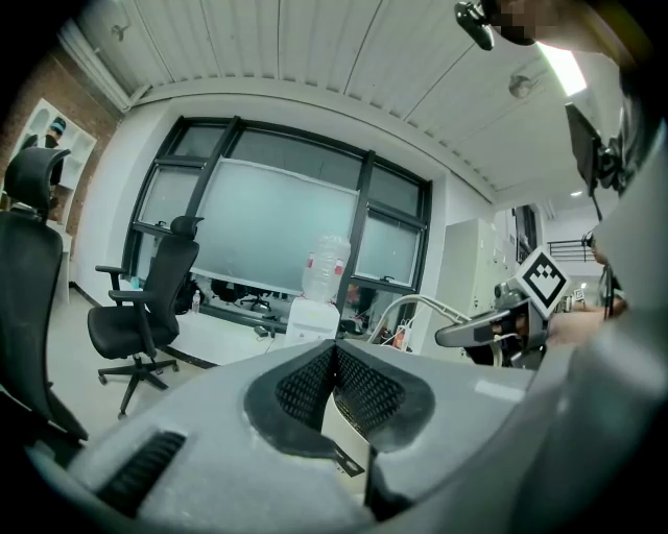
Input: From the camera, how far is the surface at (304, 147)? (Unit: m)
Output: 1.613 m
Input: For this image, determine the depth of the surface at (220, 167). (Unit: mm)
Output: 1333 mm
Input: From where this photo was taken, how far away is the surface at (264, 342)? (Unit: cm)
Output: 117.4 cm
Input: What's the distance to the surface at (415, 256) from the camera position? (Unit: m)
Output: 1.829 m
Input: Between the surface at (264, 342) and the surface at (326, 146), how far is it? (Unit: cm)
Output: 219.6 cm
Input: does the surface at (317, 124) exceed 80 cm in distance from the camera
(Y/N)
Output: Y
